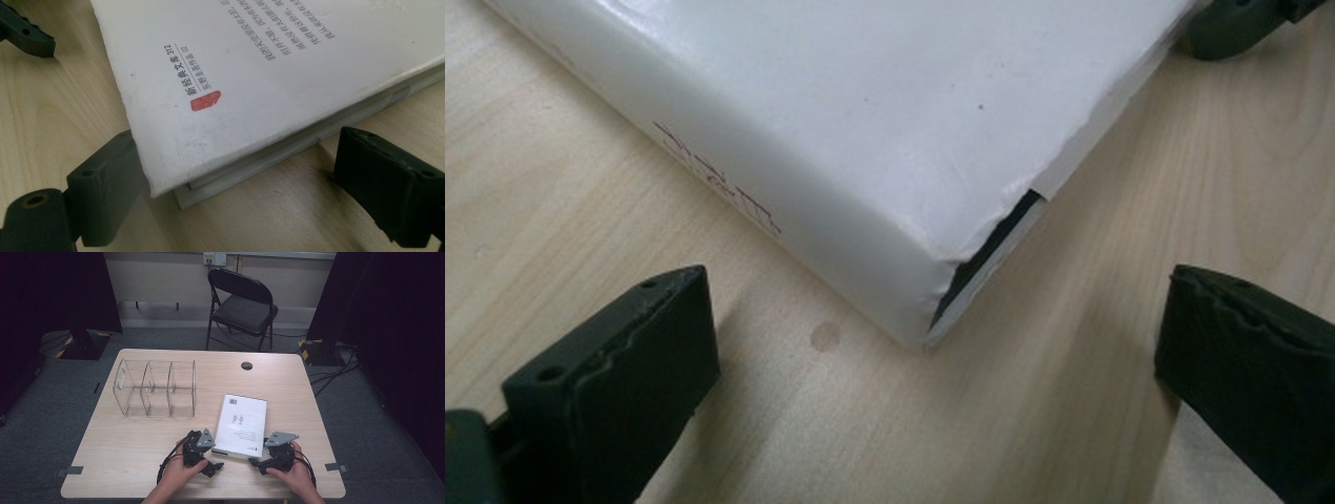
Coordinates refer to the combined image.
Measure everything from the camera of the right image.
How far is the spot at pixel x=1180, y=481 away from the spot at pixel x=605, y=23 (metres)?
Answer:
Roughly 0.14 m.
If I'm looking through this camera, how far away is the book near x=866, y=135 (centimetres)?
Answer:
Looks like 7 cm.
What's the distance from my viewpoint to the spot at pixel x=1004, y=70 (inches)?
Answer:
3 in or so.
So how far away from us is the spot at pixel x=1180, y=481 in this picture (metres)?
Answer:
0.09 m or so.
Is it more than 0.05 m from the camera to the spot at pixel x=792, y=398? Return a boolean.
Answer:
True
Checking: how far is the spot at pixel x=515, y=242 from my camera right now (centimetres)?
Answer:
About 11 cm from the camera.
